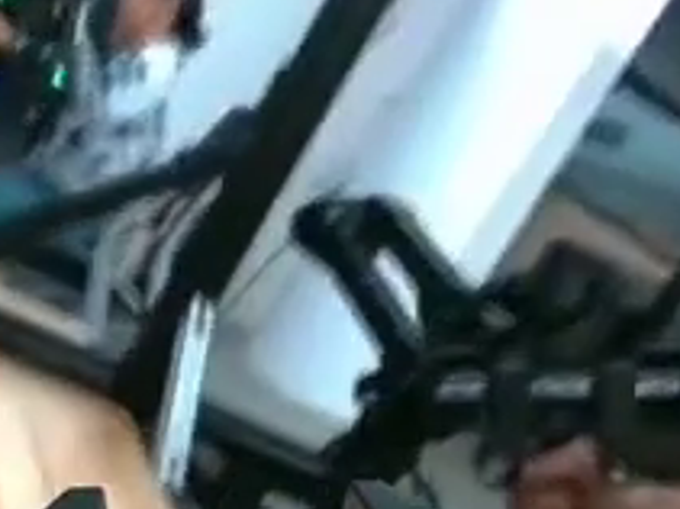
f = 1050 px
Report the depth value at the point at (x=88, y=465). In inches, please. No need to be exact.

About 26 inches.

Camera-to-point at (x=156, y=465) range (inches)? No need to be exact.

About 29 inches.

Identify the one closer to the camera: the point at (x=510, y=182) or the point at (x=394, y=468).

The point at (x=394, y=468).

